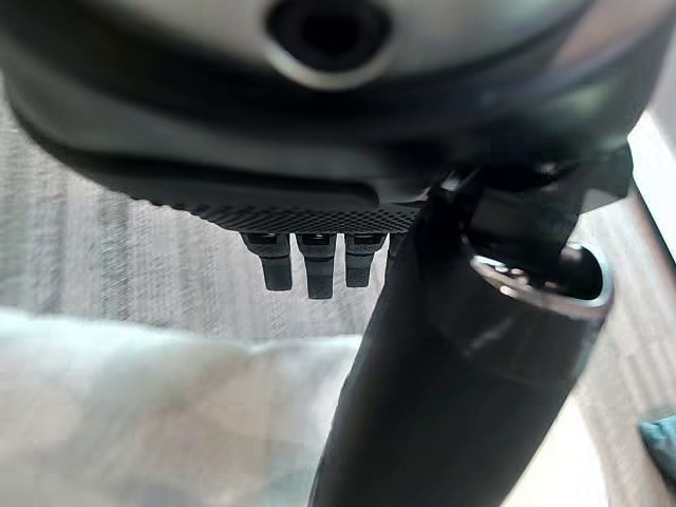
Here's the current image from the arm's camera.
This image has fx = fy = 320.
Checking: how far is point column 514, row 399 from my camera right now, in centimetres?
6.4 centimetres
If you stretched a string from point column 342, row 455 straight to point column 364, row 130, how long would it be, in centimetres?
8.3 centimetres
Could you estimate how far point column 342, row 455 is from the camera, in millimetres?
89 millimetres
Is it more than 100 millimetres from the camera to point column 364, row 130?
no
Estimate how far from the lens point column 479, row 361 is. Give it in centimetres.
6.4 centimetres
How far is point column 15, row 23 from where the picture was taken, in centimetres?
4.1 centimetres
